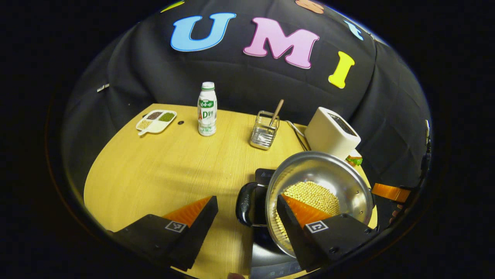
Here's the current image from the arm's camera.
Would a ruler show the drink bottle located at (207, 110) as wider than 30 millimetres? yep
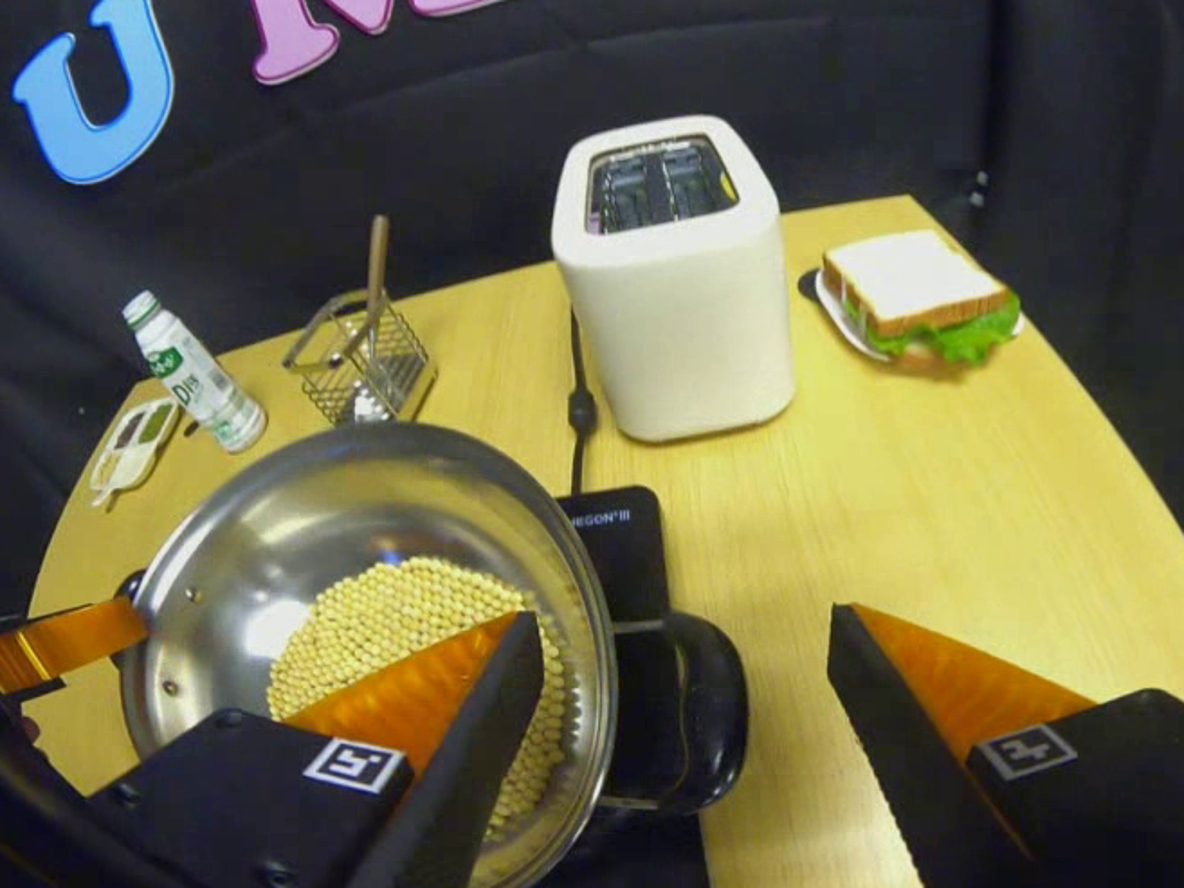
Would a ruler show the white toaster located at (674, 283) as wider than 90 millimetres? yep
